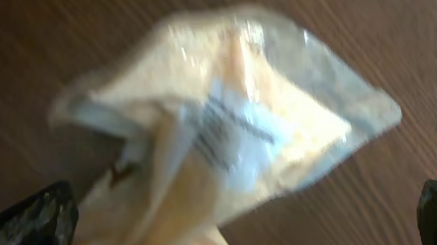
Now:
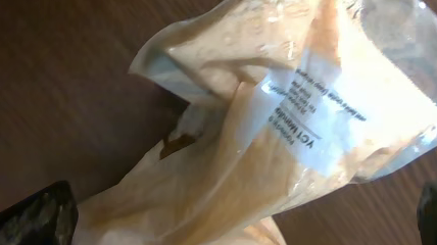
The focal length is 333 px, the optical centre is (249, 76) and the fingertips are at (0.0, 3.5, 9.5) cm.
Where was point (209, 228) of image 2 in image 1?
out of view
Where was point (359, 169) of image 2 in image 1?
[280, 183]
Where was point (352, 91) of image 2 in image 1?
[261, 117]
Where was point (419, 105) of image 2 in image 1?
[325, 121]
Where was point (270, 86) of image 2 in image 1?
[186, 119]
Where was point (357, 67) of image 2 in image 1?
[264, 96]
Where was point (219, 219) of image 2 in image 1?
[157, 239]
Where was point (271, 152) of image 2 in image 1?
[198, 176]
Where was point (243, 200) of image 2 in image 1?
[178, 220]
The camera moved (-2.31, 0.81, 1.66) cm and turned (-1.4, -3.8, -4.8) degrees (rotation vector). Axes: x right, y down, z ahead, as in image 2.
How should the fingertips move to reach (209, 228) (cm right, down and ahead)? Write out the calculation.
Match in image 1: out of view, so can't triangulate
Depth by eye ≈ 12.6 cm
Right of the camera = (x - centre x) * depth / focal length = (209 - 249) * 12.6 / 333 = -1.5 cm
Down from the camera = (y - centre y) * depth / focal length = (228 - 76) * 12.6 / 333 = 5.8 cm
Offset = (right, down, depth) - fingertips = (-1.5, 5.8, 12.6) - (0.0, 3.5, 9.5) = (-1.5, 2.3, 3.1) cm
Between the fingers? no
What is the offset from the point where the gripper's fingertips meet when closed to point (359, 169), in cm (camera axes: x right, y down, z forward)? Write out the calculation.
Match in image 1: (280, 183)
Lens distortion: small
Corrected for the turn = (280, 183) rotated by (1.4, 3.8, 4.8) degrees = (293, 178)
Disparity in x = 293 - 359 = -66 px
Pixels from centre = 293 - 249 = 44 px
Depth = (focal length * move right - pixels from centre * move ahead) / disparity = (333 * (-2.31) - 44 * 1.66) / (-66) = (-769.23 - 73.04) / (-66) = -842.27 / (-66) = 12.8 cm
Right of the camera = (x - centre x) * depth / focal length = (359 - 249) * 12.8 / 333 = 4.2 cm
Down from the camera = (y - centre y) * depth / focal length = (169 - 76) * 12.8 / 333 = 3.6 cm
Offset = (right, down, depth) - fingertips = (4.2, 3.6, 12.8) - (0.0, 3.5, 9.5) = (4.2, 0.1, 3.3) cm
Between the fingers? no
